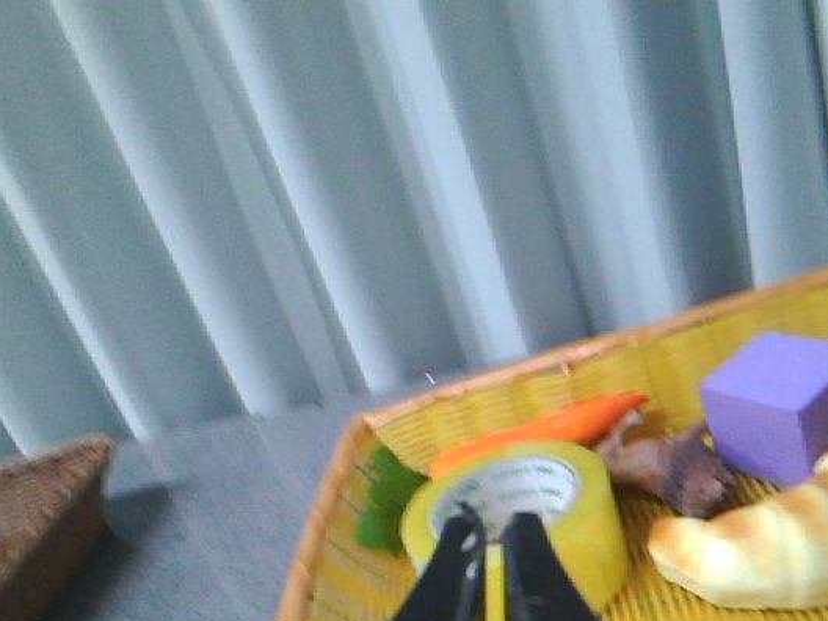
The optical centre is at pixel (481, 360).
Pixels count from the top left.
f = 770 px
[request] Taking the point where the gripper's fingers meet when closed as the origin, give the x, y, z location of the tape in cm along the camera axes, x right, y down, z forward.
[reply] 3.9, 3.4, 30.4
